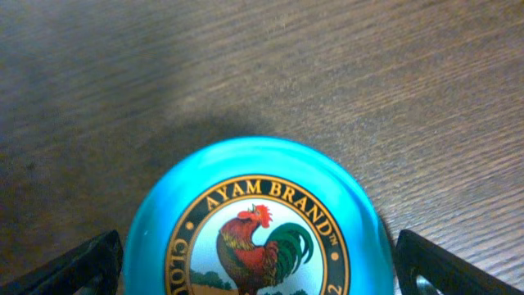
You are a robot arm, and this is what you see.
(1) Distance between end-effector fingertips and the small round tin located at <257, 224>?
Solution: 1.4cm.
